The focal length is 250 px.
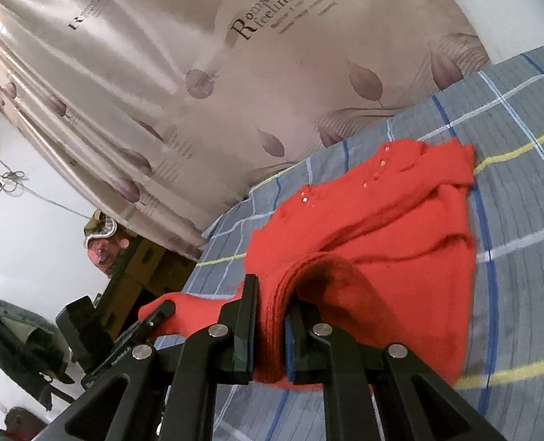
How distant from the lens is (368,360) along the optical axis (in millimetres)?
69

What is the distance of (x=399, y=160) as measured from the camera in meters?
0.31

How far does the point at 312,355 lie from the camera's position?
0.238 feet

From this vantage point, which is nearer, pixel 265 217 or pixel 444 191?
pixel 444 191

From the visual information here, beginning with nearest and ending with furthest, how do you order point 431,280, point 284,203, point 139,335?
point 431,280
point 139,335
point 284,203

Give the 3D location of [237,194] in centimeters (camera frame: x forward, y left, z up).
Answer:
(78.4, 11.0, 8.4)

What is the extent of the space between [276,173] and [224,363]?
61.0cm

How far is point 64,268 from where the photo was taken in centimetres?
122.4

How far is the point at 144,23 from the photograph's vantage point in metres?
0.35

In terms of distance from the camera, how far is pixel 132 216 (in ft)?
3.70

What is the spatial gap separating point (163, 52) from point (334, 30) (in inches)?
14.63

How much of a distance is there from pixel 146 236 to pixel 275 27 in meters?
1.15

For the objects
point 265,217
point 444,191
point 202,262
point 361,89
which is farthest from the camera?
point 202,262

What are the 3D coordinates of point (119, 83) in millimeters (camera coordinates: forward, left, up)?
(493, 406, 365)

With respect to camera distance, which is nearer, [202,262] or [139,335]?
[139,335]

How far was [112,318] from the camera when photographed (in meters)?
1.03

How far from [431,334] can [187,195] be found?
2.763ft

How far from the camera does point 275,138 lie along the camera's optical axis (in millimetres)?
564

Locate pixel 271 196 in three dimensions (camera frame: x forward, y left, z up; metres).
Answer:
(0.620, 0.001, 0.061)

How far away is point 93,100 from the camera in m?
0.54

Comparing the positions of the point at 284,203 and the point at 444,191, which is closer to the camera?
the point at 444,191

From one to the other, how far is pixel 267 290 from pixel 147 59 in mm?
602

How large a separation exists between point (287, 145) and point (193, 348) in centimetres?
54.8
